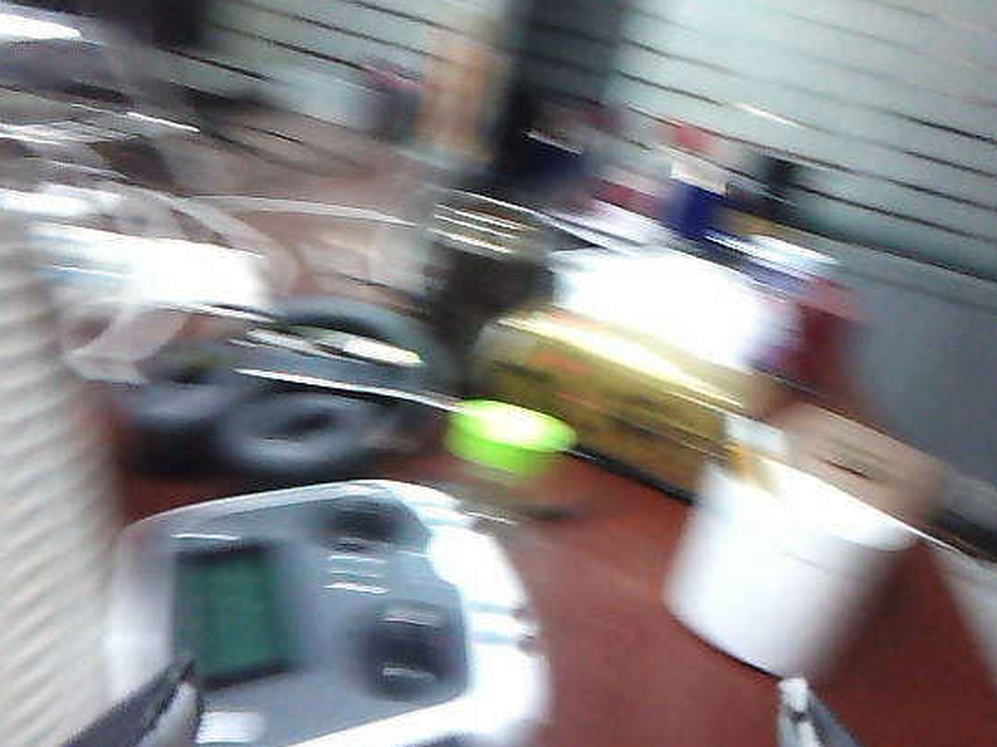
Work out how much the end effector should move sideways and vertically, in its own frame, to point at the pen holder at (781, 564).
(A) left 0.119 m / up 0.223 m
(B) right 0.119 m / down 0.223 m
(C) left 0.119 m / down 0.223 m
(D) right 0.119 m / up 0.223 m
B
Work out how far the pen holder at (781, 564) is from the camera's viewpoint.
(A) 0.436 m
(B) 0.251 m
A
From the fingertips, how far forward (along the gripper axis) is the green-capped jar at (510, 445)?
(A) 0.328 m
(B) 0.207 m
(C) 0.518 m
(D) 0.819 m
A
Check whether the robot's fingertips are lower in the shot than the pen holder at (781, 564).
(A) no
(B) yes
B
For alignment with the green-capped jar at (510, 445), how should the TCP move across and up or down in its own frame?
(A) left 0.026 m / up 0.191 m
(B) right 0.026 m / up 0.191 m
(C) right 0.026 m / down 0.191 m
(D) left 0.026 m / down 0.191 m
D
